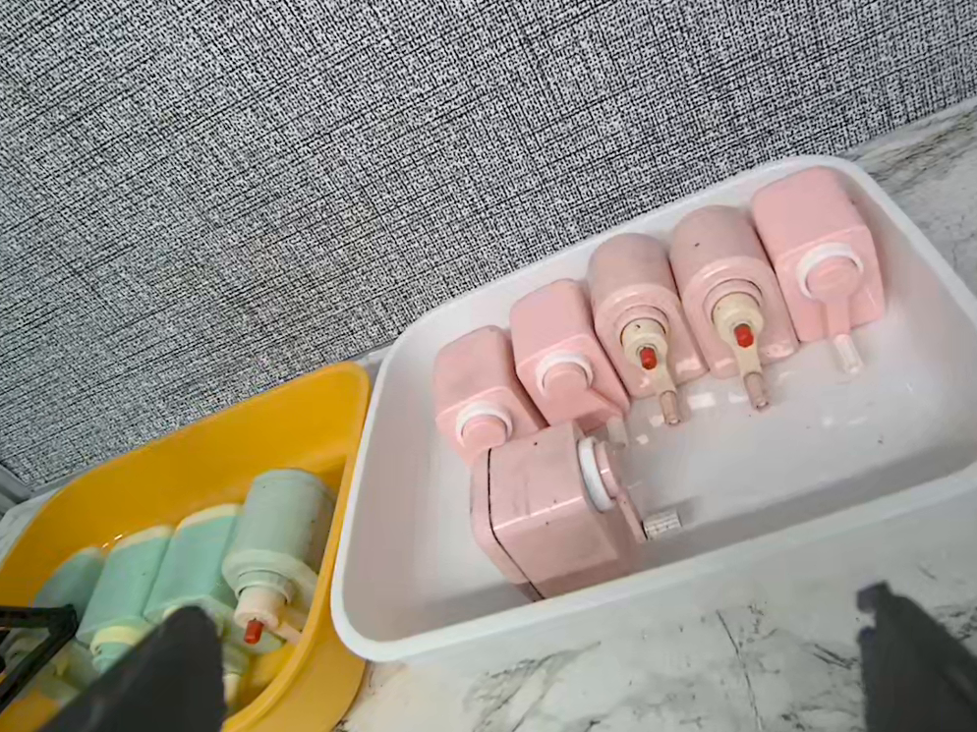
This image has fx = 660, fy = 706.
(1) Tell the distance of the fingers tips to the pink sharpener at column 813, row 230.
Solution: 0.329 m
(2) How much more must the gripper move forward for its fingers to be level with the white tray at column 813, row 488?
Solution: 0.209 m
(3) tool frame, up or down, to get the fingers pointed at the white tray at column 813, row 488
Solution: down
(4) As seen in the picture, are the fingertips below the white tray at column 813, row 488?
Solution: yes
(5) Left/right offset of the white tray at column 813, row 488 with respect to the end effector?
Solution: 0.147 m to the right
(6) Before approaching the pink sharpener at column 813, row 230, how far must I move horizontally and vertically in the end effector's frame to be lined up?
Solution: 0.154 m to the right; 0.059 m down
